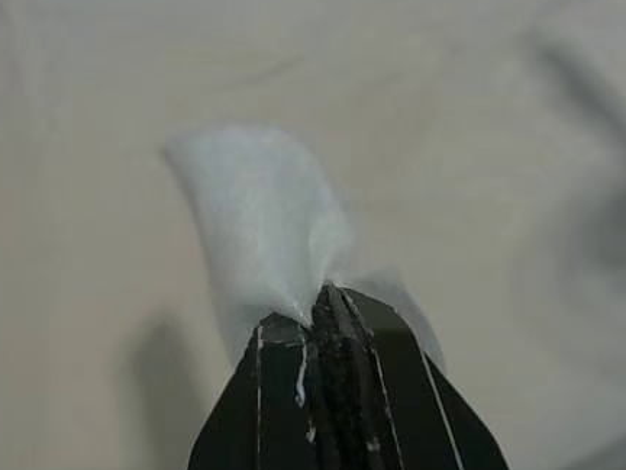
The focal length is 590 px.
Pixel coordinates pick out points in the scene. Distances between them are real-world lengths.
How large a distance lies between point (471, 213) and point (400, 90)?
0.307 feet

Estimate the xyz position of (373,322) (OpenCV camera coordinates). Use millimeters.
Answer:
(8, 13, 84)

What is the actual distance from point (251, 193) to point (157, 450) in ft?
0.65

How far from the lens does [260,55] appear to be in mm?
384

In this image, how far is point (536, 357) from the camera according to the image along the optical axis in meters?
0.29

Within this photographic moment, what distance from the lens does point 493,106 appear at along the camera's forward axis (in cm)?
36.2

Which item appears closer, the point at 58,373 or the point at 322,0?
the point at 58,373

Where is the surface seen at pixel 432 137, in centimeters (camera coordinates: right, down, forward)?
(6.8, -5.6, 35.1)

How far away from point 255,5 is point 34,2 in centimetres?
15.9

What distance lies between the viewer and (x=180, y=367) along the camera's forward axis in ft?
0.93

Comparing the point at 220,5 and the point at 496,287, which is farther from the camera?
the point at 220,5

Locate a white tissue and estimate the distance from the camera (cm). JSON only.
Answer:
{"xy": [255, 221], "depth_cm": 10.4}

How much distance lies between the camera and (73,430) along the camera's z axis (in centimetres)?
26.6

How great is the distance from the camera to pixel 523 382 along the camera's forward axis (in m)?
0.28

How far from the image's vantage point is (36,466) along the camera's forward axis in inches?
10.11

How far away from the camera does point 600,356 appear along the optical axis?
0.29 m

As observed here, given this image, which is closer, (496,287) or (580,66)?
(496,287)

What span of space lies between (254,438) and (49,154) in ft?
1.06
